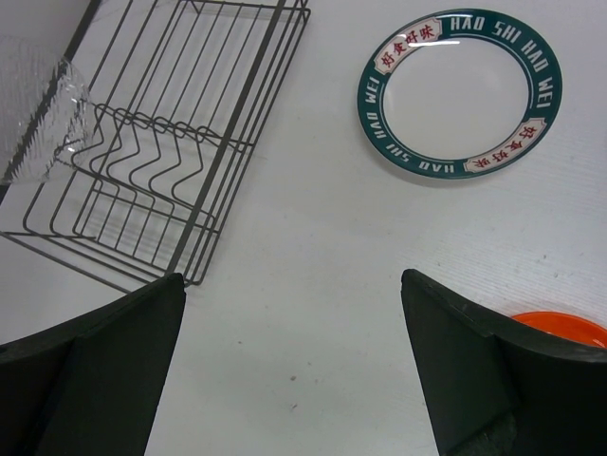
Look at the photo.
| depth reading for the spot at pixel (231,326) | 414 millimetres. |
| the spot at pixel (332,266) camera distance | 400 millimetres. |
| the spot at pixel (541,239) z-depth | 351 millimetres. |
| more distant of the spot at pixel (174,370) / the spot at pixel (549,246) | The spot at pixel (174,370). |
